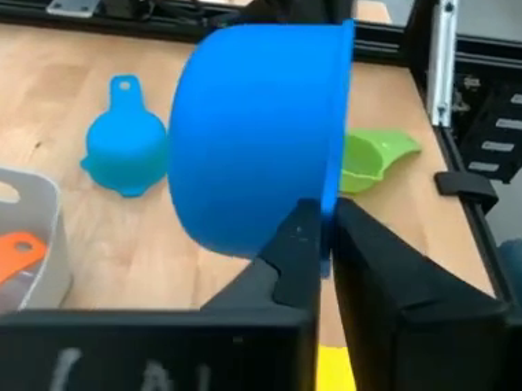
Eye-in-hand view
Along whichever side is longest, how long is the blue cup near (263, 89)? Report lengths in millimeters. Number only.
68
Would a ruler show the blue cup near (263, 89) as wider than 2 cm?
Yes
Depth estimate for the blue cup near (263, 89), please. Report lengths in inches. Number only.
4.5
